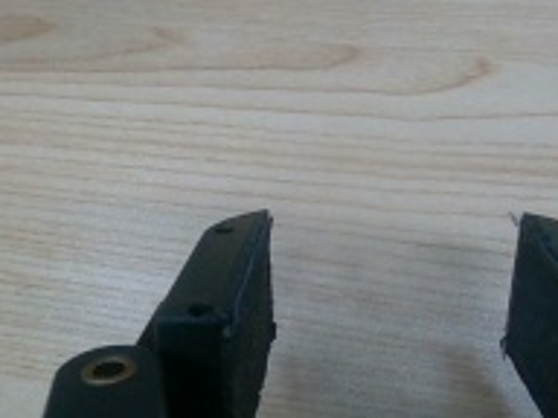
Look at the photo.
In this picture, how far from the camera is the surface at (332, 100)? 6.1 inches.
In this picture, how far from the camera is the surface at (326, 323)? 4.8 inches.
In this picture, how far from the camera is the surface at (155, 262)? 5.2 inches.
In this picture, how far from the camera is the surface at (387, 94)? 6.1 inches.
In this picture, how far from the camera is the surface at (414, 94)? 6.1 inches.
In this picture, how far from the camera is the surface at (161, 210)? 5.5 inches.
